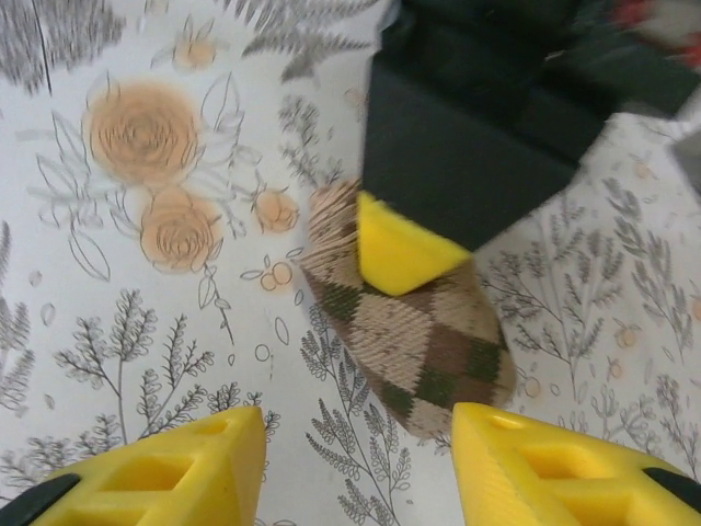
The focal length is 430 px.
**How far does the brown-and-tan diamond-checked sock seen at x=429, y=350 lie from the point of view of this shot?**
14 cm

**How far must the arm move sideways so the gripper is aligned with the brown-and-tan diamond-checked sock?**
Right: 2 cm

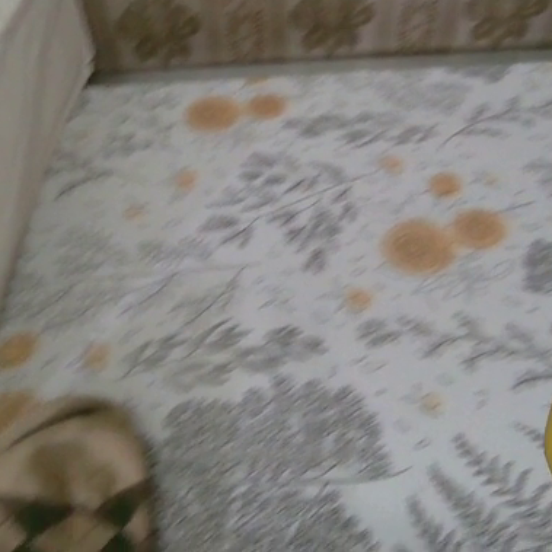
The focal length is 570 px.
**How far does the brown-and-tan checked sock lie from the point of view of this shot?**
25 cm

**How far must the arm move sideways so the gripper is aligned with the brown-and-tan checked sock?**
Left: 8 cm

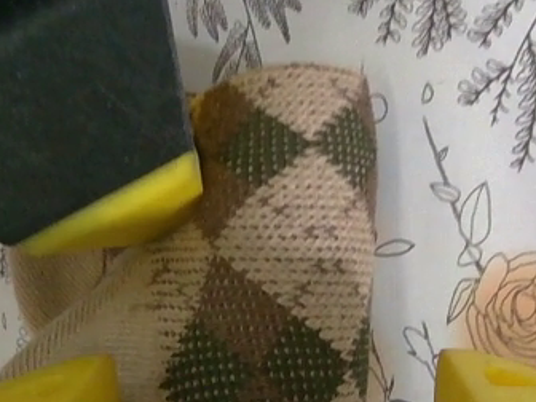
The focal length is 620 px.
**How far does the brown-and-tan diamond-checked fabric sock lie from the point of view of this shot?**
10 cm

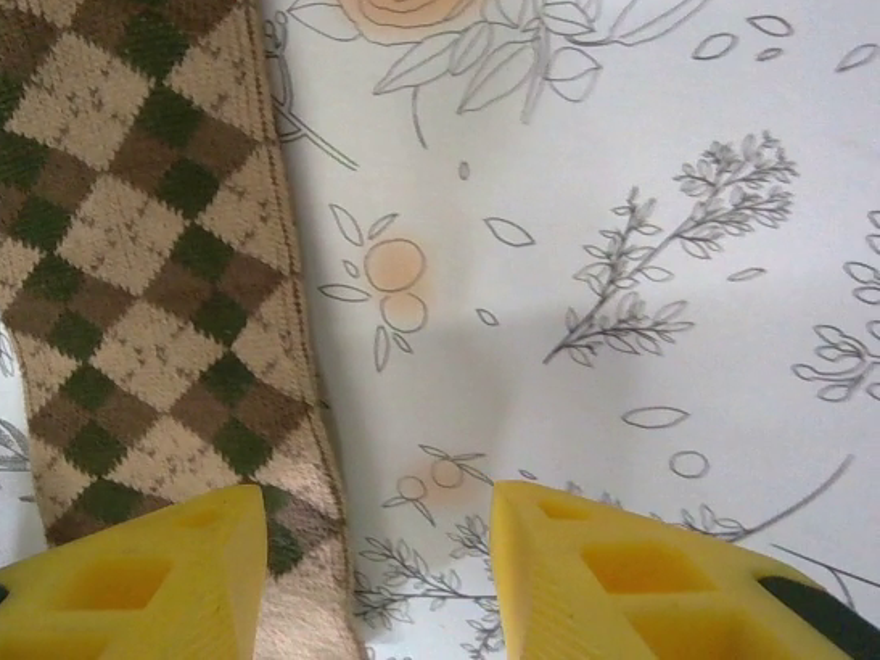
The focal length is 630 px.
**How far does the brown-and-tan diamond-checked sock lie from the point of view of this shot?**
13 cm

